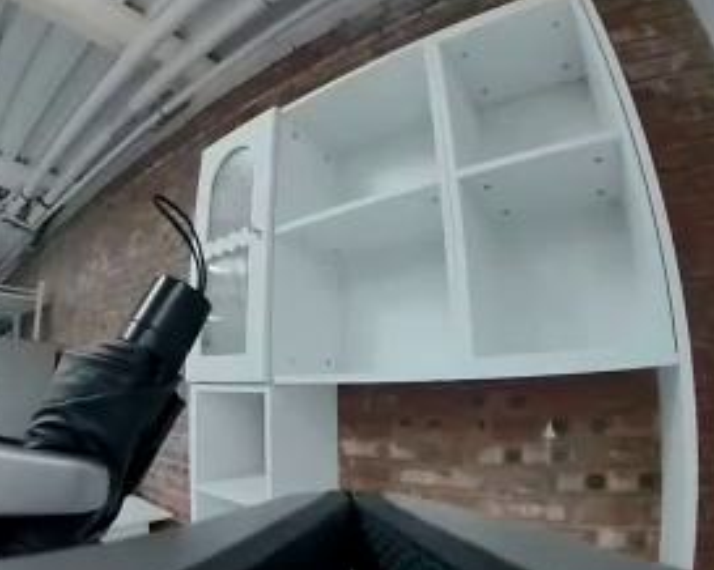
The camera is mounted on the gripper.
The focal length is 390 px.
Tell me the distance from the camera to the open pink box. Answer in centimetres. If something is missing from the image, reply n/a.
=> n/a
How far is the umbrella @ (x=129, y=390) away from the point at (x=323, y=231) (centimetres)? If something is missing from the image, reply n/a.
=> 69.1 cm
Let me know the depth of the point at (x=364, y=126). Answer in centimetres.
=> 95.7 cm
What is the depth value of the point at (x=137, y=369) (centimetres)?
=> 17.8 cm
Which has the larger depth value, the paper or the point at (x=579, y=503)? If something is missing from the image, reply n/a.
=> n/a
